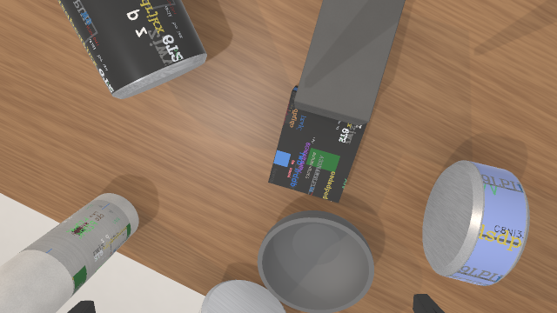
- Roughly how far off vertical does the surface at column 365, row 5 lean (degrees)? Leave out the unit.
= 70
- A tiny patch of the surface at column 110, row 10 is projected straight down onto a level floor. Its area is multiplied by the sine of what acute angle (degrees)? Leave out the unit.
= 76
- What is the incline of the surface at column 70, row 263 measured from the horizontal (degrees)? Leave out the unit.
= 90
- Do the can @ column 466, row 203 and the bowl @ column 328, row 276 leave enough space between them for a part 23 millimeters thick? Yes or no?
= yes
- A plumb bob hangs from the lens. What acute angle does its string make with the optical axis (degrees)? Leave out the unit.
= 23
